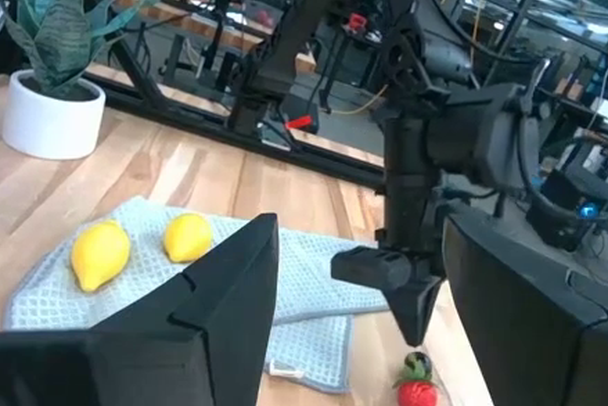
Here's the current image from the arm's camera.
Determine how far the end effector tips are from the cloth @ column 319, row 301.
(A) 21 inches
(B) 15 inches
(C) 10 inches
B
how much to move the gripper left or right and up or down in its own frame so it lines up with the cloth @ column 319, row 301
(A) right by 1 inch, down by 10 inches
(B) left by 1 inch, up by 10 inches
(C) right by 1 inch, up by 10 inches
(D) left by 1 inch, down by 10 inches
D
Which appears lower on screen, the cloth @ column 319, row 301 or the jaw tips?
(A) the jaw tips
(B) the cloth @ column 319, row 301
B
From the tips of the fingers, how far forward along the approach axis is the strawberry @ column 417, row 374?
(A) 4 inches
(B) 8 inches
B
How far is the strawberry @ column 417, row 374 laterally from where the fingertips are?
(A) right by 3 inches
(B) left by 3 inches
A
